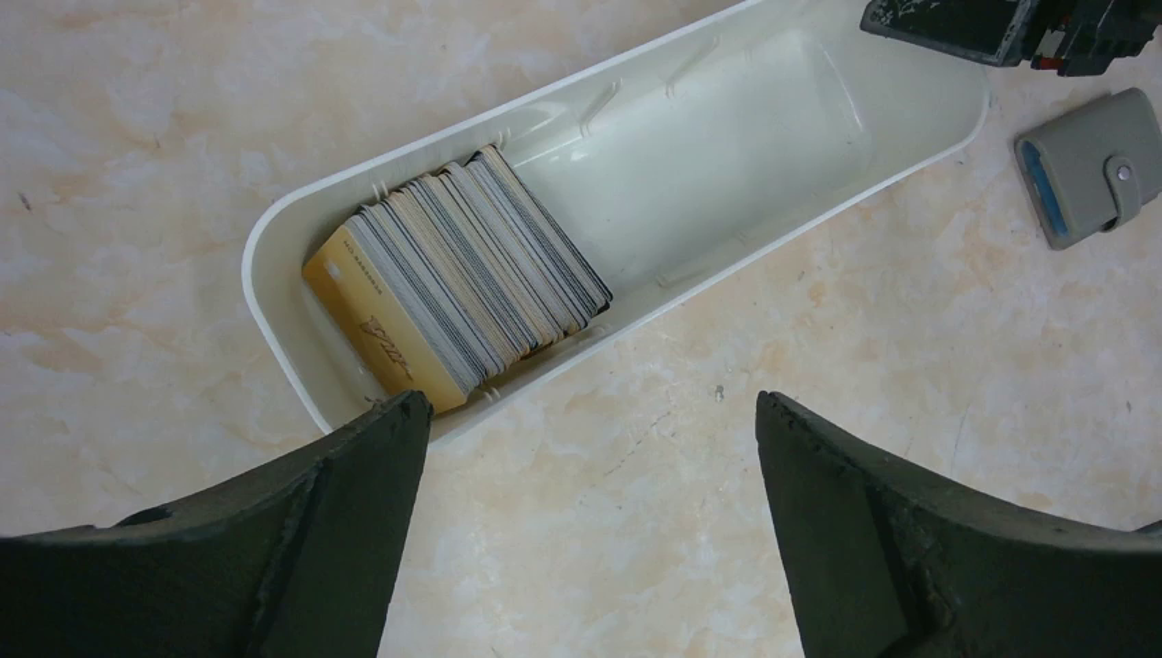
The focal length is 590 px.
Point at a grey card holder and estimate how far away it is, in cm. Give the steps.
Position in the image: (1091, 154)
Edge pixels: (1074, 110), (1119, 223)
Apparent span = sqrt((1119 - 1074)**2 + (223 - 110)**2) = 122 px
Physical span ~ 8.1 cm
Depth = focal length * physical span / apparent span = 590 * 8.1 / 122 = 39.2 cm
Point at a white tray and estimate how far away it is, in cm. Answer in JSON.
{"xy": [703, 144], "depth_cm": 33.1}
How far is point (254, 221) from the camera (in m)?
0.271
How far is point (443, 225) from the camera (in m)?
0.245
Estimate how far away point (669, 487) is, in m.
0.321
